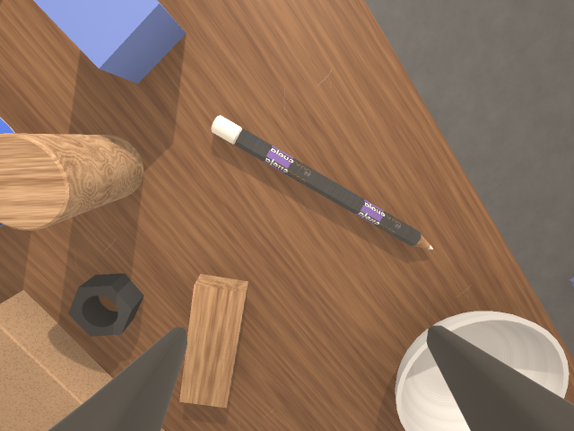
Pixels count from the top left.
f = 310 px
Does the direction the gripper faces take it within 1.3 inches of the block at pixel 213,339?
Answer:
no
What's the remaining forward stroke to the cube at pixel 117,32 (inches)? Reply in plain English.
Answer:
2 inches forward.
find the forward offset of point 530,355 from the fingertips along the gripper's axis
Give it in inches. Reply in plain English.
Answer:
3 inches in the pointing direction.
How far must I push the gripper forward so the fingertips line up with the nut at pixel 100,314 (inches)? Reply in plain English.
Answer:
Around 3 inches forward.
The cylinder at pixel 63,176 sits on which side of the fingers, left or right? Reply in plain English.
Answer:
Left, I think.
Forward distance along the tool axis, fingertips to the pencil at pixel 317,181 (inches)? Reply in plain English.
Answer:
3 inches or so.
